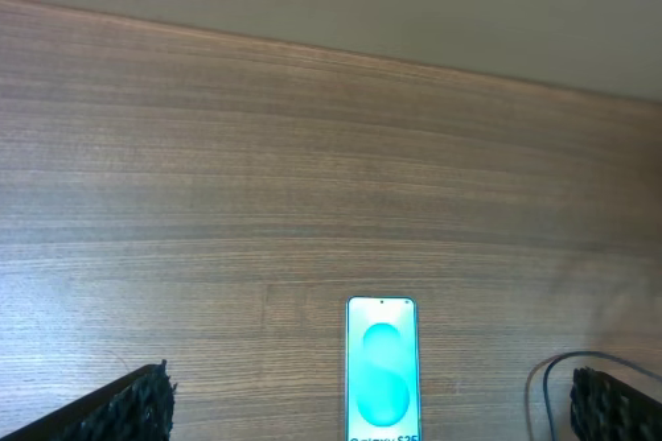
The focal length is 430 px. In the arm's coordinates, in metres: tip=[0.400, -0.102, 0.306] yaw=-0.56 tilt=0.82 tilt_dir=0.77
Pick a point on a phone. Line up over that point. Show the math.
Phone: at (381, 355)
Where the gripper would land: (291, 385)
Gap right in the picture ~ 0.083 m
Gap up in the picture ~ 0.028 m
Picture right, in the arm's axes = (cos(yaw), sin(yaw)) = (cos(-0.56), sin(-0.56)) = (0.847, -0.531)
Picture up, in the arm's axes = (-sin(yaw), cos(yaw)) = (0.531, 0.847)
Move = gap right * picture right + gap up * picture up = 0.083 * (0.847, -0.531) + 0.028 * (0.531, 0.847) = (0.085, -0.020) m
Goal = tip + move = (0.400, -0.102) + (0.085, -0.020) = (0.485, -0.122) m
Distance to move = sqrt(0.085**2 + (-0.020)**2) = 0.087 m
Lined up to begin with (within 0.02 m)? 0.087 >= 0.02, so no
